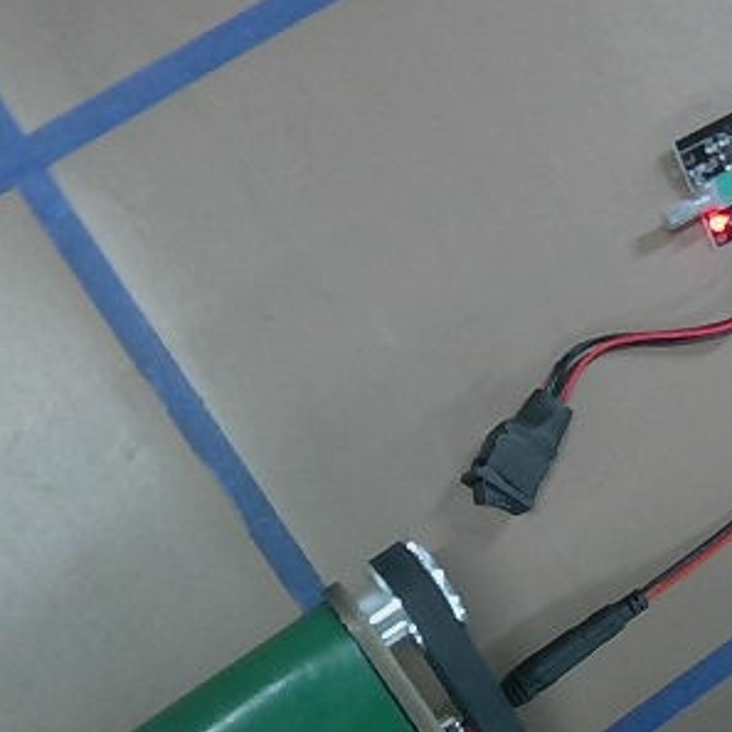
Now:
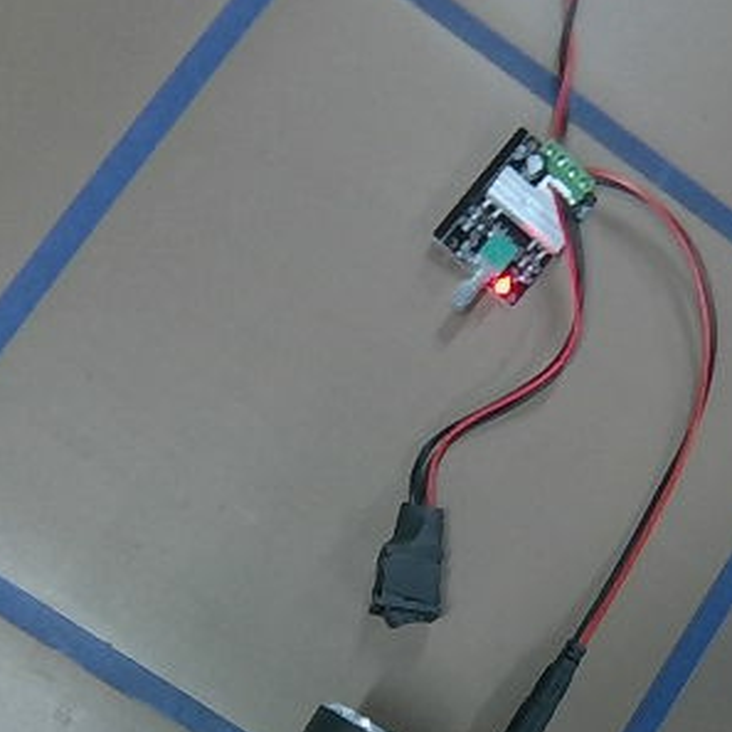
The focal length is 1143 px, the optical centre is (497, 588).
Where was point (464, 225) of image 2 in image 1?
[708, 147]
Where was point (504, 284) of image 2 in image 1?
[720, 222]
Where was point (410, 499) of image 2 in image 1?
[546, 387]
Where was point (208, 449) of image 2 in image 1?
[374, 254]
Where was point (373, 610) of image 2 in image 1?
[466, 478]
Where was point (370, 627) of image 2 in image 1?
[456, 494]
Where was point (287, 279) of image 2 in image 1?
[518, 123]
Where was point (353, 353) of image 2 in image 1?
[550, 224]
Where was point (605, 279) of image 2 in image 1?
out of view
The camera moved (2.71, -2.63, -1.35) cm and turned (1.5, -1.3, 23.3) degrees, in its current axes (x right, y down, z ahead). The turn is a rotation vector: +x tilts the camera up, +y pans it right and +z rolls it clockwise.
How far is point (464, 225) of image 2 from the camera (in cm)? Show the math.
In image 1: (708, 147)
Lens distortion: small
Without the rotation = (708, 147) rotated by (-1.5, 1.3, -23.3) degrees = (547, 127)
Parallax in y = 127 - 225 = -98 px
Pixels from centre = 127 - 588 = -461 px
Depth = (focal length * move down - pixels from centre * move ahead) / parallax = (1143 * (-2.63) - (-461) * (-1.35)) / (-98) = (-3006.09 - 622.35) / (-98) = -3628.44 / (-98) = 37.0 cm
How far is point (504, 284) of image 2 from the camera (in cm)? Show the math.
In image 1: (720, 222)
Lens distortion: small
Without the rotation = (720, 222) rotated by (-1.5, 1.3, -23.3) degrees = (588, 190)
Parallax in y = 190 - 284 = -94 px
Pixels from centre = 190 - 588 = -398 px
Depth = (focal length * move down - pixels from centre * move ahead) / parallax = (1143 * (-2.63) - (-398) * (-1.35)) / (-94) = (-3006.09 - 537.3) / (-94) = -3543.39 / (-94) = 37.7 cm
